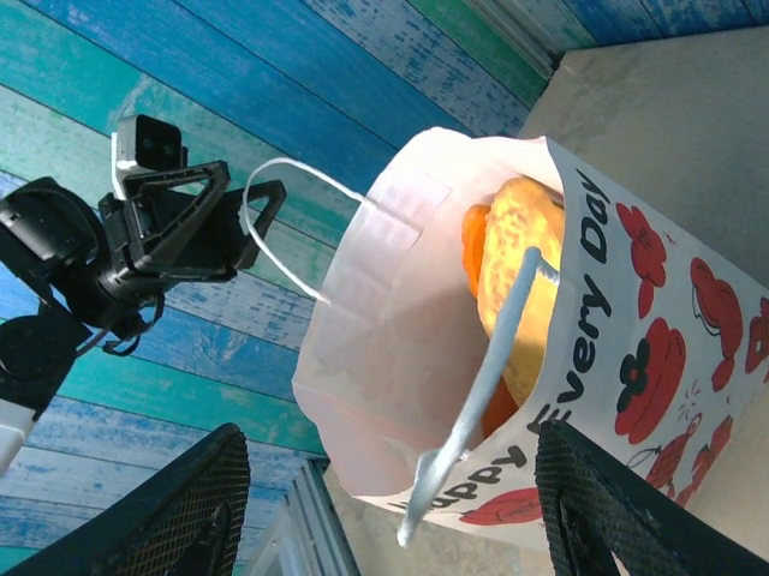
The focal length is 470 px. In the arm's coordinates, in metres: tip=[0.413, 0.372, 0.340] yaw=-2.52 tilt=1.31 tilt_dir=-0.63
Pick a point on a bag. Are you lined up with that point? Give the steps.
Bag: pixel (655, 365)
Spot straight below the gripper: right of the image
Offset right in the image ≈ 0.007 m (as if seen from straight overhead; perspective puts the point's pixel left of the landing spot)
Offset up in the image ≈ 0.065 m
Image right, in the arm's axes = (cos(yaw), sin(yaw)) = (cos(-2.52), sin(-2.52)) = (-0.813, -0.582)
Image up, in the arm's axes = (-sin(yaw), cos(yaw)) = (0.582, -0.813)
Move = offset right × image right + offset up × image up = 0.007 × (-0.813, -0.582) + 0.065 × (0.582, -0.813) = (0.032, -0.057) m
Goal = tip + move = (0.413, 0.372) + (0.032, -0.057) = (0.445, 0.315) m
Length of the move = √(0.032² + (-0.057)²) = 0.065 m
Lined up (within 0.02 m)? 0.065 ≥ 0.02, so no
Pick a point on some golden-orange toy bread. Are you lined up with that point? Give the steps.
Golden-orange toy bread: pixel (522, 219)
Spot straight below the gripper: right of the image
Offset right in the image ≈ -0.022 m
Offset up in the image ≈ 0.162 m
Image right, in the arm's axes = (cos(yaw), sin(yaw)) = (cos(-2.52), sin(-2.52)) = (-0.813, -0.582)
Image up, in the arm's axes = (-sin(yaw), cos(yaw)) = (0.582, -0.813)
Move = offset right × image right + offset up × image up = -0.022 × (-0.813, -0.582) + 0.162 × (0.582, -0.813) = (0.112, -0.119) m
Goal = tip + move = (0.413, 0.372) + (0.112, -0.119) = (0.525, 0.253) m
Length of the move = √(0.112² + (-0.119)²) = 0.163 m
Lined up (within 0.02 m)? 0.163 ≥ 0.02, so no
